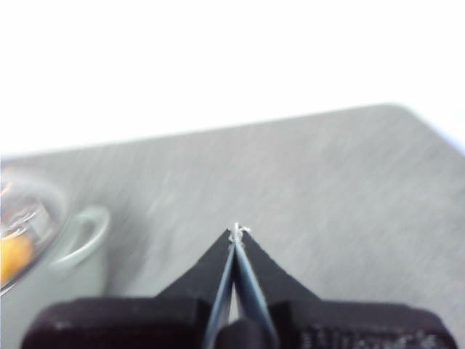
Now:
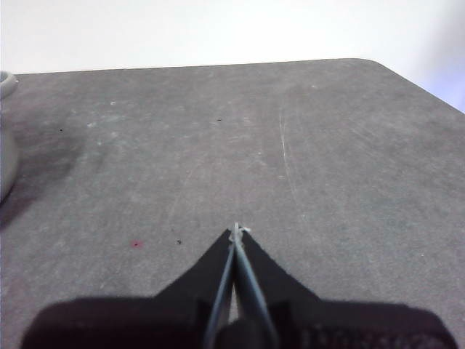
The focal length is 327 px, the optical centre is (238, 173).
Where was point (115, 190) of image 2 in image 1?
hidden
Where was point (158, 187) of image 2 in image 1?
hidden
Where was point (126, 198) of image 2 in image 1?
hidden
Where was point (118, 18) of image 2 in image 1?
[166, 91]
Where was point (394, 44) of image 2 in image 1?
[429, 88]
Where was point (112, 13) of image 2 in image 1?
[161, 87]
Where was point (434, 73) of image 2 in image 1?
out of view
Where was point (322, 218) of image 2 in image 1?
hidden
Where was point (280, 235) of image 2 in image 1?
hidden
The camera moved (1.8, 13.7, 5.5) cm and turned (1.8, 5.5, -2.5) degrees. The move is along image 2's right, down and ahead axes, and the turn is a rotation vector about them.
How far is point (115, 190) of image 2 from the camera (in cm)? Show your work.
Match in image 1: hidden, so can't triangulate
Depth ≈ 34.8 cm
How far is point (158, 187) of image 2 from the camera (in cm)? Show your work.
Match in image 1: hidden, so can't triangulate
Depth ≈ 35.3 cm
